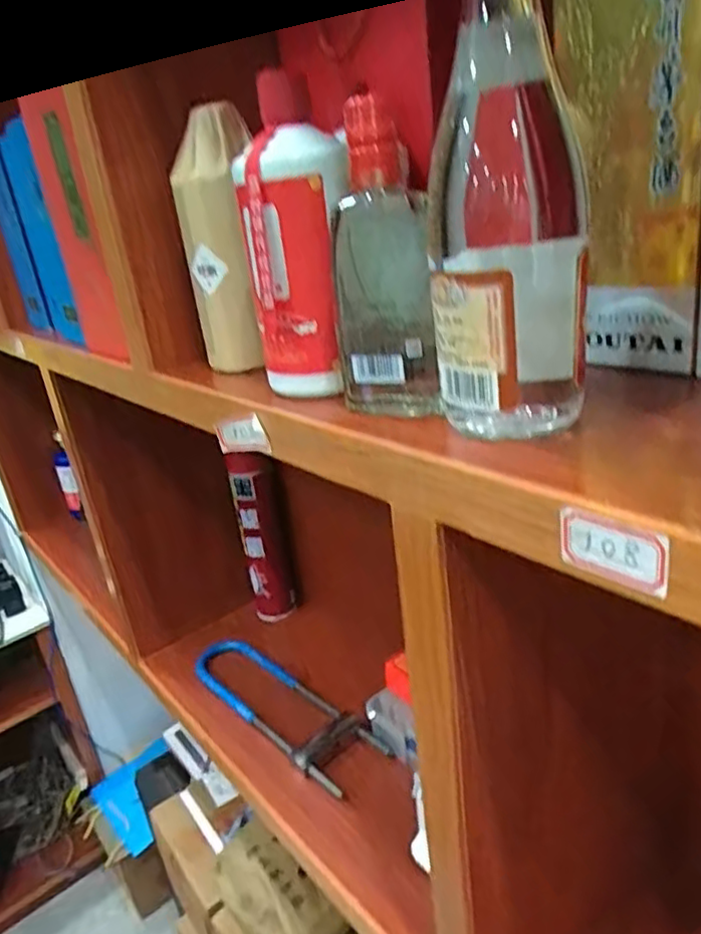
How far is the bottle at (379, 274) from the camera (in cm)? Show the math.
Opposite edges: (369, 92), (392, 415)
True span ≈ 17.5 cm
Span in pixels = √((392 − 369)² + (415 − 92)²) = 324 px
Focal length ≈ 660 px
Distance = focal length × true span / span in pixels = 660 × 17.5 / 324 = 35.6 cm
